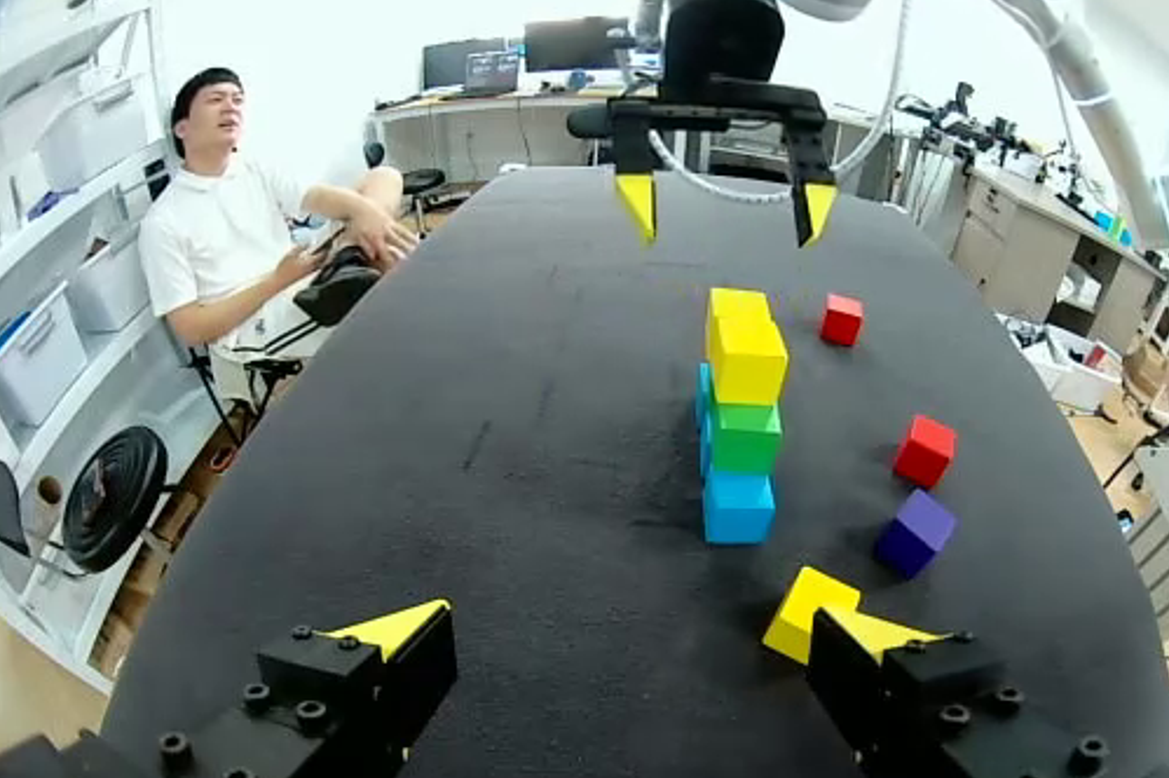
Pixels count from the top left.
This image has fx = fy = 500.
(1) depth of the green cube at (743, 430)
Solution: ~22.3 cm
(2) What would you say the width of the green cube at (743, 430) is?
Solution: ~3.2 cm
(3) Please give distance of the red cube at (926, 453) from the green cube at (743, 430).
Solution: ~13.7 cm
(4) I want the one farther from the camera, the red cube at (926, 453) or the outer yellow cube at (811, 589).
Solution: the red cube
